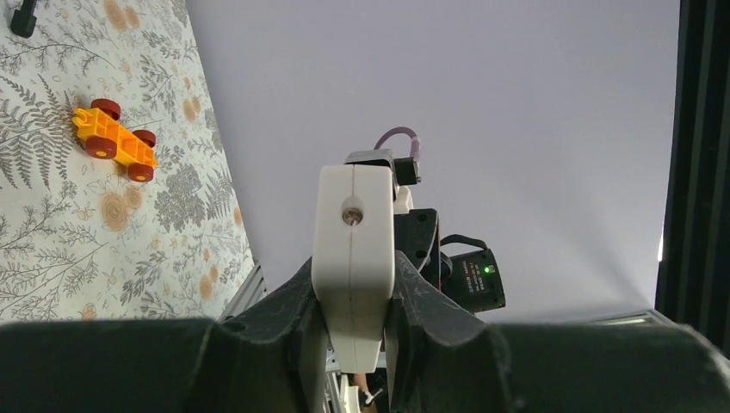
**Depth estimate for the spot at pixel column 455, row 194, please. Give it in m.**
0.823 meters

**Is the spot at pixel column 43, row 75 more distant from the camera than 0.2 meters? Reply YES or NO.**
YES

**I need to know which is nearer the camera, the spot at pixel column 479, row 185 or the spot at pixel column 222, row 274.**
the spot at pixel column 222, row 274

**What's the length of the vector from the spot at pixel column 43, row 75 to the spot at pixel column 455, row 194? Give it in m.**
0.699 meters

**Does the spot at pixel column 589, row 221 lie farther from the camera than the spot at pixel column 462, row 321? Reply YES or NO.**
YES

